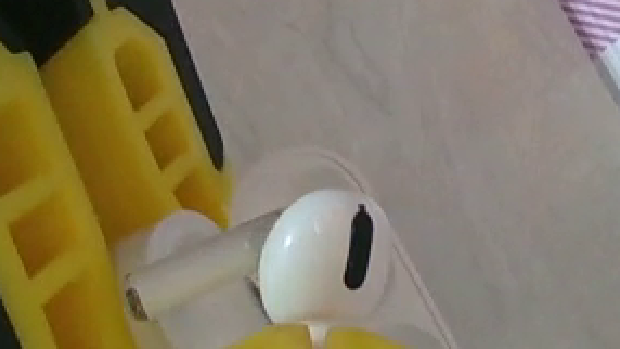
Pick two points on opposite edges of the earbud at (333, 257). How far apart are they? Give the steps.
True span ≈ 1.5 cm
Endpoints: (261, 257), (391, 257)
Span in pixels = 391 - 261 = 130 px
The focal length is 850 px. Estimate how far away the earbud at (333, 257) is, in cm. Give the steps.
Distance from the camera = focal length * true span / span in pixels = 850 * 1.5 / 130 = 9.8 cm
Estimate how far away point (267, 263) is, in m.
0.10
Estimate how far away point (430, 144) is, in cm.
55.6
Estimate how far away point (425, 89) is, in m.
0.58
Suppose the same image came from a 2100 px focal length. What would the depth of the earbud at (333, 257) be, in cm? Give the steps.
Distance from the camera = focal length * true span / span in pixels = 2100 * 1.5 / 130 = 24.2 cm
